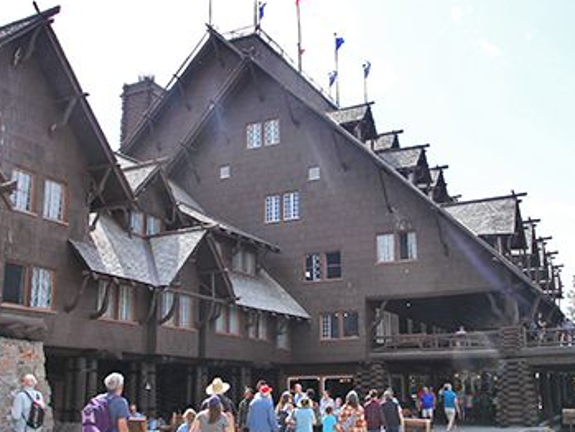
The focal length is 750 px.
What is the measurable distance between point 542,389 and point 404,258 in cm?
1206

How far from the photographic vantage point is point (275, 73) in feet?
140

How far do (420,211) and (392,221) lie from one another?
4.62ft

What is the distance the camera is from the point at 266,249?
34.8 metres

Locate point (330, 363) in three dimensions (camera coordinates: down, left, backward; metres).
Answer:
(6.81, -1.98, -34.58)

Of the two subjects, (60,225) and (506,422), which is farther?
(506,422)

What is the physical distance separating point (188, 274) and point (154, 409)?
4893 millimetres

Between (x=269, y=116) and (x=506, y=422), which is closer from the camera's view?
(x=506, y=422)

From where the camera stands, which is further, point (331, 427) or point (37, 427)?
point (331, 427)

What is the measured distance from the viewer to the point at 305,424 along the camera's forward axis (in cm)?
1493

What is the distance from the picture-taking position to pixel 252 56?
38.2 meters

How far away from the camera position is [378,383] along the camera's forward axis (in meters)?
33.2

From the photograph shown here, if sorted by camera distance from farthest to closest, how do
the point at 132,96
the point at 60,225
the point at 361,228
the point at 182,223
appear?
the point at 132,96
the point at 361,228
the point at 182,223
the point at 60,225

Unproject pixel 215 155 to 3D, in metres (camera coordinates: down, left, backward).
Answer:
(-3.05, 3.68, -38.43)

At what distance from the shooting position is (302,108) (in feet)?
119

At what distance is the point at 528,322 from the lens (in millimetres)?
32502

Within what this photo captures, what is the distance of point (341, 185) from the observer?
3541 cm

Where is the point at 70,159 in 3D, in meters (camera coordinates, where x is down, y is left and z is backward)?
(-1.76, 6.73, -23.39)

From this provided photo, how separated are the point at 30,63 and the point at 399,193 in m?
17.5

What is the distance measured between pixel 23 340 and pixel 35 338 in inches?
13.2

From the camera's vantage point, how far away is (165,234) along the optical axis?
1065 inches

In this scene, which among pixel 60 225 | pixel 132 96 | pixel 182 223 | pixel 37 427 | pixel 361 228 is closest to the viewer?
pixel 37 427

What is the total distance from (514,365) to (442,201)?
41.2 ft
